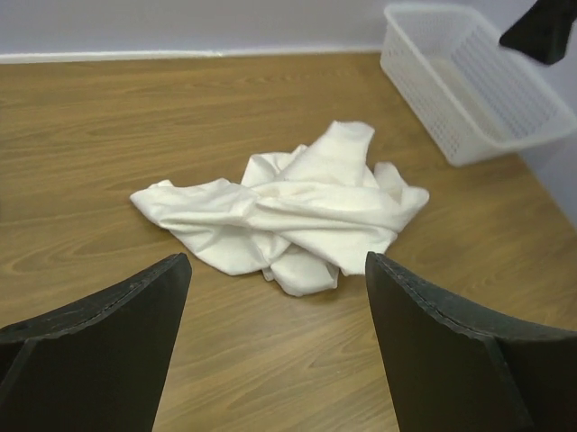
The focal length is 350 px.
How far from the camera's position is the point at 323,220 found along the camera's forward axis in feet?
1.31

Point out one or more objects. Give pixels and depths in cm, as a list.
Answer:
- table (134, 108): 50.9 cm
- cream-white t-shirt (288, 212): 40.3 cm

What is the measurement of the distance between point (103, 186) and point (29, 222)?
8.7 centimetres

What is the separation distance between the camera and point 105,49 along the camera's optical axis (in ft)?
1.78

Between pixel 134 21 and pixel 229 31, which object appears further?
pixel 229 31

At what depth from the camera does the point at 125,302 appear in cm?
9.2

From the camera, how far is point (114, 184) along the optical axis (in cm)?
44.1

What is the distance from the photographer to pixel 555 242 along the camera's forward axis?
609mm

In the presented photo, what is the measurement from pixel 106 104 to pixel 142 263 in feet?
0.83

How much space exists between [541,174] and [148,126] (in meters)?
0.73

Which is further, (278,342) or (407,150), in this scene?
(407,150)

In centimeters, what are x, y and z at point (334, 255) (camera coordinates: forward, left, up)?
(39.4, -4.8, -3.8)

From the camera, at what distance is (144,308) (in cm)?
10.3

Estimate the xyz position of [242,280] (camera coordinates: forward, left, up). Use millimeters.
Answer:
(425, 58, -71)

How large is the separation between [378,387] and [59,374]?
15.94 inches

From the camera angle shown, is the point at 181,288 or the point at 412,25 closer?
the point at 181,288

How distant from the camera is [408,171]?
0.60 m

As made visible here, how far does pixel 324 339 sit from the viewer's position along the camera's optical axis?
0.42m
